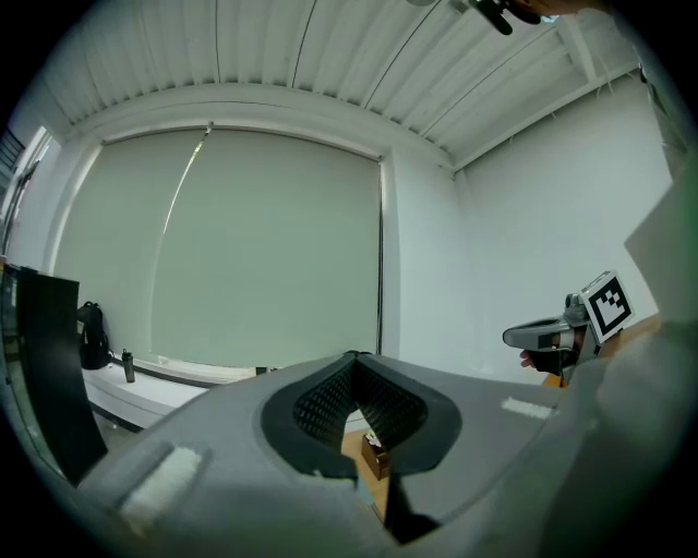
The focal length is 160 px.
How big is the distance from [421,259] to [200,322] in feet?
5.46

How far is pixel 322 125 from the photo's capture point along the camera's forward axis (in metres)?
1.18

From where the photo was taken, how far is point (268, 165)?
43.75 inches

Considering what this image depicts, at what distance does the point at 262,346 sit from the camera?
3.169ft

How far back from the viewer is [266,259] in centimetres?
104.8

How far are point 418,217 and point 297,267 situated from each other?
108.2 cm

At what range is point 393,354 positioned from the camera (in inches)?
45.36

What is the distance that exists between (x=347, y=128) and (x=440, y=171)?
1170 millimetres

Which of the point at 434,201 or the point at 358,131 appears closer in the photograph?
the point at 358,131

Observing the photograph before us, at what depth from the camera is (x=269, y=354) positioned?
3.206 feet

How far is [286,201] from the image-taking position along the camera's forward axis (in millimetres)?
1141

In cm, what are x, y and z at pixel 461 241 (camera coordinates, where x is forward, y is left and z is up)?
(154.0, -117.5, 36.5)

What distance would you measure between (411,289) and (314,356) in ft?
2.83

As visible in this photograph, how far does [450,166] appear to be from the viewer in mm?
1626

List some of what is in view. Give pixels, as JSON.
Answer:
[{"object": "small box", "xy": [374, 455]}]

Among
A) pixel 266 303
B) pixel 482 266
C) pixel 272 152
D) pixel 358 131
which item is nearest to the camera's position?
pixel 266 303

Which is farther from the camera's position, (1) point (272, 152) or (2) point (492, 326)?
(2) point (492, 326)

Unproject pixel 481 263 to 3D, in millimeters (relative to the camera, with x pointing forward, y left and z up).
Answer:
(1469, -1371, 132)
